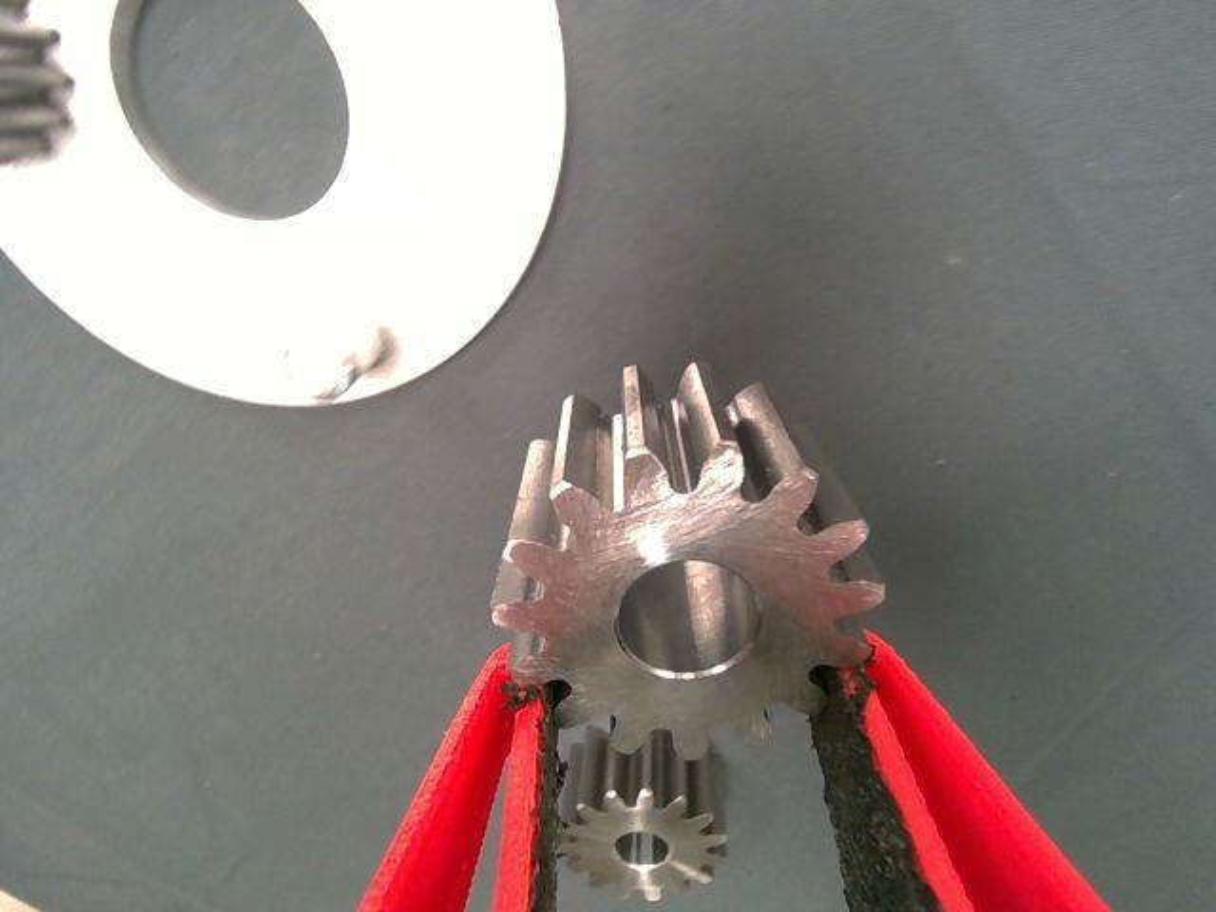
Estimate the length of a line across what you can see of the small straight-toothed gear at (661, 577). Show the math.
True size ≈ 3.9 cm
Opposite edges: (522, 682), (807, 467)
Apparent size = √((807 − 522)² + (682 − 467)²) = 357 px
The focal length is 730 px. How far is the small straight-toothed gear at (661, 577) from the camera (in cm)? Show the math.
Distance = focal length × true size / apparent size = 730 × 3.9 / 357 = 8.0 cm
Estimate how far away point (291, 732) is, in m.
0.24
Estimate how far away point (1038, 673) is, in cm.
21.2
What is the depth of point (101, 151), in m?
0.15
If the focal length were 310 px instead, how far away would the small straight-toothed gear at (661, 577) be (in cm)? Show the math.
Distance = focal length × true size / apparent size = 310 × 3.9 / 357 = 3.4 cm
